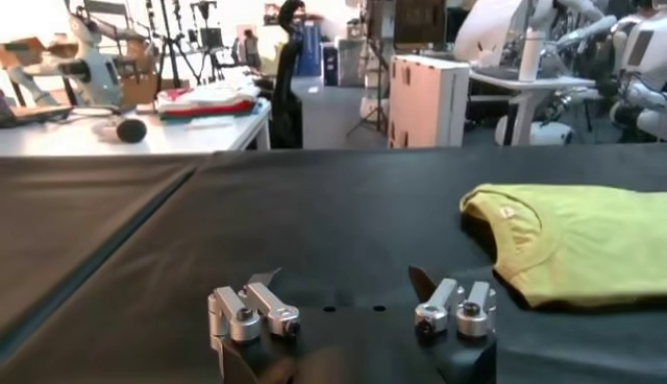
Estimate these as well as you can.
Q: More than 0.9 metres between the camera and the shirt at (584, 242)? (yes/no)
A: no
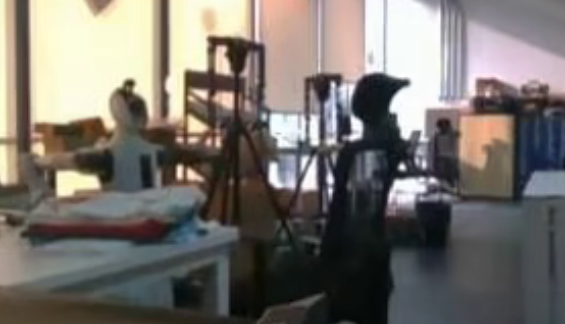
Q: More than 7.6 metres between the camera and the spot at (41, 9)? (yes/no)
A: no
